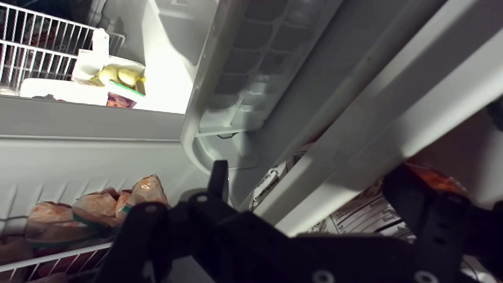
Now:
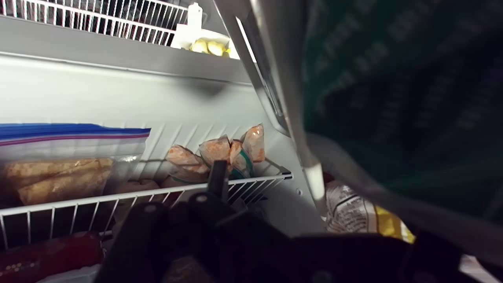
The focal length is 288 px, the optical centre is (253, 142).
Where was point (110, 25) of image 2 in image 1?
out of view
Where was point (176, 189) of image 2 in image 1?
[25, 264]
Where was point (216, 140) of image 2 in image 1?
[98, 194]
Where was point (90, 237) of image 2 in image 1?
out of view
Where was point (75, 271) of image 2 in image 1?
out of view
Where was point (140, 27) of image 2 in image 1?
[30, 50]
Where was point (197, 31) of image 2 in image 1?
[104, 57]
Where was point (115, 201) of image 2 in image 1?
out of view
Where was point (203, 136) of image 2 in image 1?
[79, 191]
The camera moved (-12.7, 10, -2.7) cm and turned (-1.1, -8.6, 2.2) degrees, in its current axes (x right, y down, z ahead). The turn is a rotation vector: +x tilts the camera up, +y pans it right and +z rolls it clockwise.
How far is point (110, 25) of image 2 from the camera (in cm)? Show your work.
Match in image 1: out of view, so can't triangulate
Estimated depth ≈ 77.8 cm
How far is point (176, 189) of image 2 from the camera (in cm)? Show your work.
Match in image 1: (25, 264)
Lens distortion: small
Corrected for the turn = (25, 264) rotated by (1.1, 8.6, -2.2) degrees = (94, 253)
Disparity in x = 94 − 176 = -82 px
Pixels from centre = 94 − 253 = -159 px
Depth = (focal length × move right − pixels from centre × move ahead) ÷ disparity = (288 × (-12.7) − (-159) × (-2.7)) ÷ (-82) = (-3657.6 − 429.3) ÷ (-82) = -4086.9 ÷ (-82) = 49.8 cm
